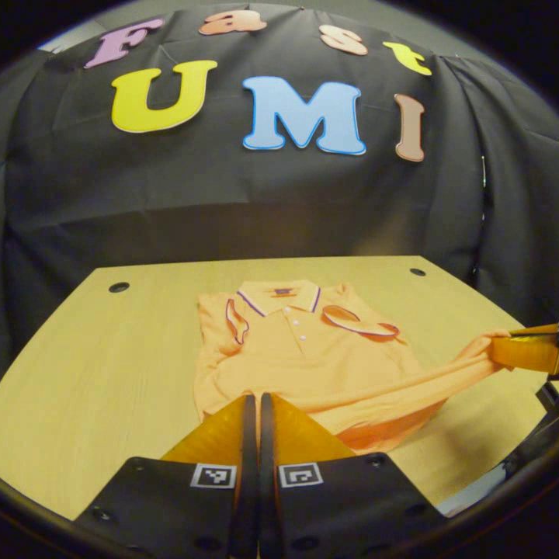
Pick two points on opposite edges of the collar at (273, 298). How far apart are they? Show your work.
Physical span ≈ 16.8 cm
Edges: (243, 299), (319, 297)
Span in pixels = √((319 - 243)² + (299 - 297)²) = 76 px
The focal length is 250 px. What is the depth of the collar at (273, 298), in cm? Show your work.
Depth = focal length · physical span / span in pixels = 250 · 16.8 / 76 = 55.3 cm
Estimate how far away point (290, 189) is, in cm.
69.1
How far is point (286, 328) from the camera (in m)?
0.45
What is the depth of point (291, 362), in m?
0.37
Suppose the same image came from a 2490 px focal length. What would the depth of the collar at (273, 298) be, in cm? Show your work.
Depth = focal length · physical span / span in pixels = 2490 · 16.8 / 76 = 550.4 cm
